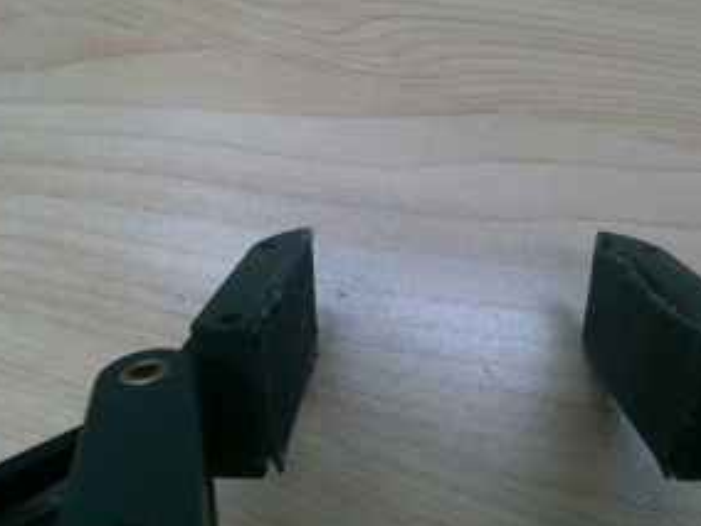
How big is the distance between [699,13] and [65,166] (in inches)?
7.11

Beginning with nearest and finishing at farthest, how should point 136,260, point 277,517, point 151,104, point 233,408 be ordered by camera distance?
1. point 233,408
2. point 277,517
3. point 136,260
4. point 151,104

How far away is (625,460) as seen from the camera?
0.308 ft

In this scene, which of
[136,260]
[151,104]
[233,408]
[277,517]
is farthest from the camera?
[151,104]

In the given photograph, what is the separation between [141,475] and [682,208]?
0.12 metres

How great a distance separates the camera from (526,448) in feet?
0.32

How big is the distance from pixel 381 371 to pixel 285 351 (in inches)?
1.27

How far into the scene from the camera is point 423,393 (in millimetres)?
103

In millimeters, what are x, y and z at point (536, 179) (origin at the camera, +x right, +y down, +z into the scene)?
(45, -20, 124)

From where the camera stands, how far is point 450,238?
0.12 m

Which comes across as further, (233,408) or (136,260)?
(136,260)

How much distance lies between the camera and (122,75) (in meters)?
0.15

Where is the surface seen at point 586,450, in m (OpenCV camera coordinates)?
(0.044, 0.035, 0.095)

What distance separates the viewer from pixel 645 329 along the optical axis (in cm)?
7.2

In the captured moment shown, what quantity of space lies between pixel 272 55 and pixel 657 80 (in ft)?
0.35

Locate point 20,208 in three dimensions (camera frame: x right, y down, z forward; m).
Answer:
(-0.075, -0.013, 0.132)

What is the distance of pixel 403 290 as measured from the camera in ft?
0.37

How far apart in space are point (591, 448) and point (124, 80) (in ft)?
0.47

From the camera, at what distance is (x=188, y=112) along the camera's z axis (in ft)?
0.47

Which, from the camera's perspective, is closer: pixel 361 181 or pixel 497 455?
pixel 497 455

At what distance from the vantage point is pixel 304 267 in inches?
3.55

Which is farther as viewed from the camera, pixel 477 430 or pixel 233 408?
pixel 477 430

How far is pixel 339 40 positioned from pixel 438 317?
8.7 centimetres
